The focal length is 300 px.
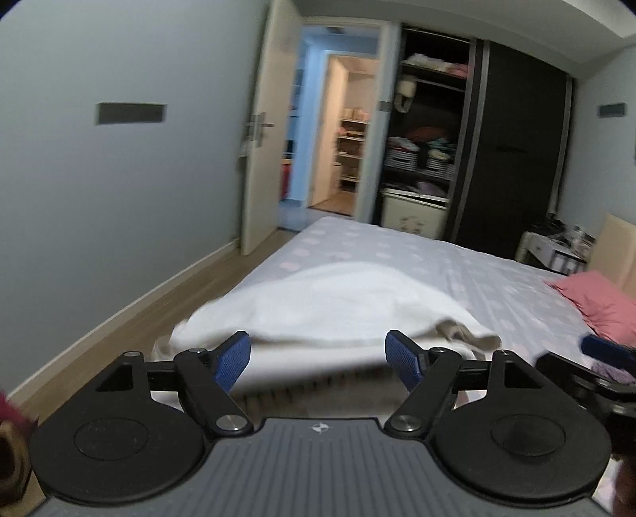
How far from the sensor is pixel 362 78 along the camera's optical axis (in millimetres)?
3721

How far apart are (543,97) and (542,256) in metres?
1.511

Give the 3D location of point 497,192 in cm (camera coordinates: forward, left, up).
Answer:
(226.2, -160.3, 66.2)

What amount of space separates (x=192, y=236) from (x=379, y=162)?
1.687 metres

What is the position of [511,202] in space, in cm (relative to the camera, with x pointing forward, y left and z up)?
(223.6, -174.7, 58.1)

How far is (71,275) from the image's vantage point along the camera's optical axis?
89.3 centimetres

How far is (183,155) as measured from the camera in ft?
4.688

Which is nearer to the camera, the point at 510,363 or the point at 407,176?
the point at 510,363

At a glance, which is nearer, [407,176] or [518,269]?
[518,269]

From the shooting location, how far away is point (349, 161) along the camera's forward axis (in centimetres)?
462.8

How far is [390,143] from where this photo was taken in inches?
101.67

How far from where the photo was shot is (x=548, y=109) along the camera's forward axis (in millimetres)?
1807

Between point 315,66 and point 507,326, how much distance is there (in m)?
3.696

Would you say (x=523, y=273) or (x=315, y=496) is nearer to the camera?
(x=315, y=496)

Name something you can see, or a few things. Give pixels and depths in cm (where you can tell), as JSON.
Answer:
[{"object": "small white round emblem", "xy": [320, 428], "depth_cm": 5.9}, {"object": "white garment", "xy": [330, 298]}]

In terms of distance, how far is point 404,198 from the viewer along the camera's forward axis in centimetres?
264.9

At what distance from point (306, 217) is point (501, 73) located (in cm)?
266.1

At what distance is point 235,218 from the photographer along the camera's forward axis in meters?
2.156
